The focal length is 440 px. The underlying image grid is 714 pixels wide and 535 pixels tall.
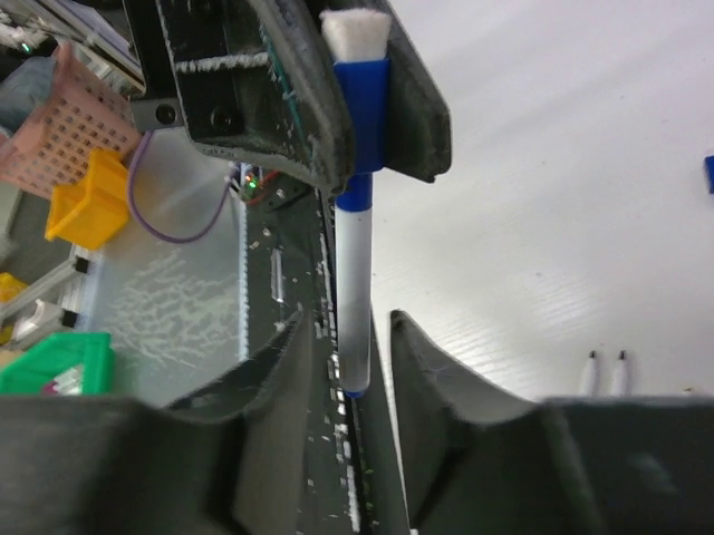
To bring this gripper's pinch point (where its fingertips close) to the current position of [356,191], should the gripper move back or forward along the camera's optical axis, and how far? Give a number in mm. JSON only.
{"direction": "back", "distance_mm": 60}

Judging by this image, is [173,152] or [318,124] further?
[173,152]

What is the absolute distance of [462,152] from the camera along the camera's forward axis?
0.431 metres

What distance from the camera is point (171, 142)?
80.5 centimetres

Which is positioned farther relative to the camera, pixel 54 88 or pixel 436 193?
pixel 54 88

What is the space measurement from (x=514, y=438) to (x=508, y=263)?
1.113 feet

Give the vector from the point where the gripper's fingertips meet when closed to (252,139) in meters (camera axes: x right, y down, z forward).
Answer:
(-0.026, -0.052, -0.032)

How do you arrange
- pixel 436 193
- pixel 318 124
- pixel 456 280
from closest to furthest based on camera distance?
1. pixel 318 124
2. pixel 456 280
3. pixel 436 193

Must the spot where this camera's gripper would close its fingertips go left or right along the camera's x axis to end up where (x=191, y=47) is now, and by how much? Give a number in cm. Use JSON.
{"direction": "left", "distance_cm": 4.4}

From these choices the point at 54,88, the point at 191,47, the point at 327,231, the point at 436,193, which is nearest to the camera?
the point at 191,47

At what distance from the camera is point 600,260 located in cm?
32.2

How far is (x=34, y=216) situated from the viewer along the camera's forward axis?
3603 mm

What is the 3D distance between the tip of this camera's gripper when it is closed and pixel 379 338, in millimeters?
257

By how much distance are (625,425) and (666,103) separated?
406 mm

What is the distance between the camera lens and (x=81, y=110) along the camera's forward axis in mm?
784

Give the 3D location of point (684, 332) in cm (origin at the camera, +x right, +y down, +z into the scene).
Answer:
(21.1, 4.1, 27.7)

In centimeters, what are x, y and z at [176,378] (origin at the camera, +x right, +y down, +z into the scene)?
(-21.9, 13.3, 52.6)

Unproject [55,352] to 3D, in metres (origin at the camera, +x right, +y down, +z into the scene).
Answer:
(-0.419, 0.116, 0.598)

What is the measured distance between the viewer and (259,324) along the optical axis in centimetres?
48.4

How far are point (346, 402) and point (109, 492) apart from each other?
0.376 metres

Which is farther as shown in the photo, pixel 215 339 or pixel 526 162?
pixel 215 339

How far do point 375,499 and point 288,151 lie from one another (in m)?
0.330

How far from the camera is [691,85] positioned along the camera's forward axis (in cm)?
33.6

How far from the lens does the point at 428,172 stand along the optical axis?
0.081m

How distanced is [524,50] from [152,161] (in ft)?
2.204

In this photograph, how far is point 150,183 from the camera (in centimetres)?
78.2

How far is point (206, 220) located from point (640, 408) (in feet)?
2.126
